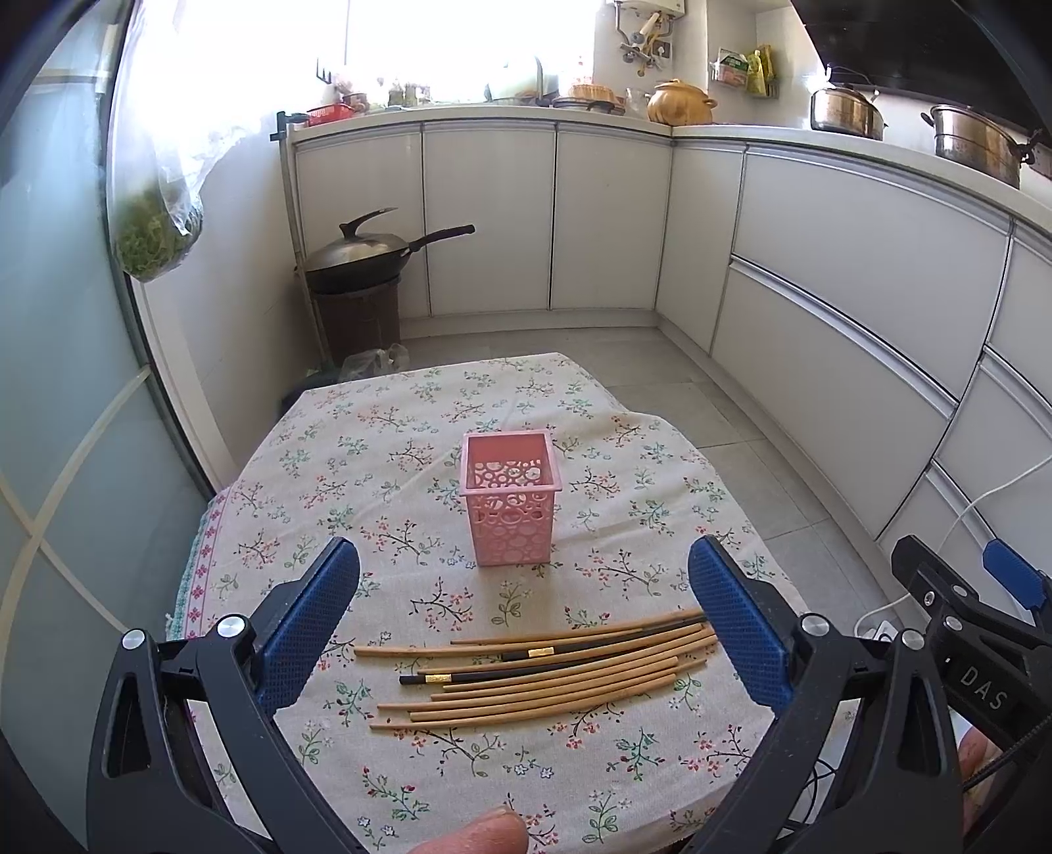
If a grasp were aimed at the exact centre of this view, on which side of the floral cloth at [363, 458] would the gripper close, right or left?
Right
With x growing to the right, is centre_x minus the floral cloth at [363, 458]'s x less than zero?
No
